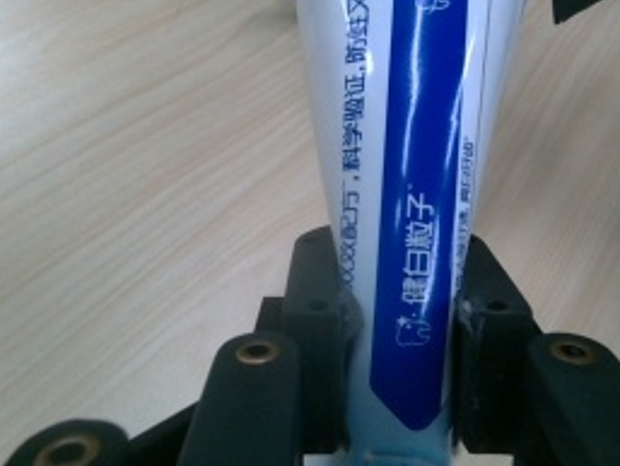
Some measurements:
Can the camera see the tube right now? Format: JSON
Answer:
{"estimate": true}
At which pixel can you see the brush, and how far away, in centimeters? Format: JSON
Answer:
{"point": null, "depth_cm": null}
